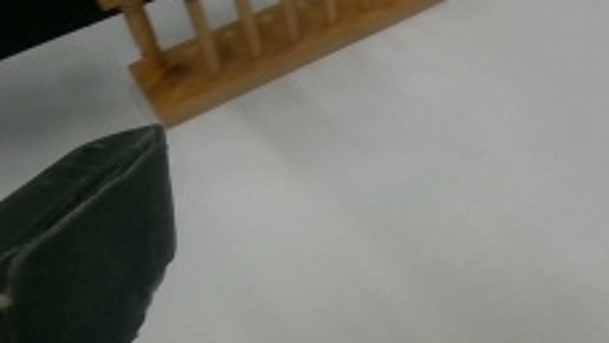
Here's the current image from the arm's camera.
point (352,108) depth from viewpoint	37.3 cm.
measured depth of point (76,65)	46.6 cm.
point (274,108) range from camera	38.7 cm.
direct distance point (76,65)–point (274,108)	17.6 cm.
